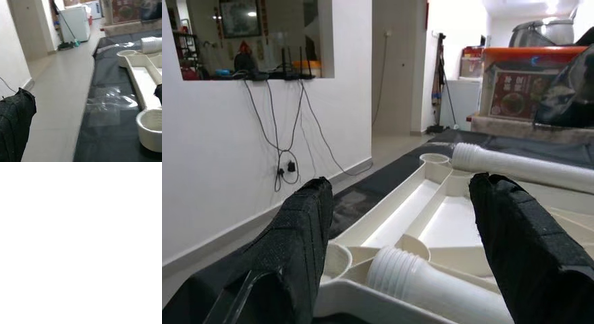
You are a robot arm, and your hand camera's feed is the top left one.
### Estimate the camera's range to pixel (23, 137).
87mm.

### From this vantage point, how far off is pixel (151, 118)?
271mm.

### Of pixel (109, 29) and pixel (157, 155), which one is farther from the camera?
Pixel (109, 29).

### Need the closer of pixel (103, 40) and pixel (136, 160) to the camera.
Pixel (136, 160).

### What's the z-distance of pixel (141, 149) from the camera?
254mm.

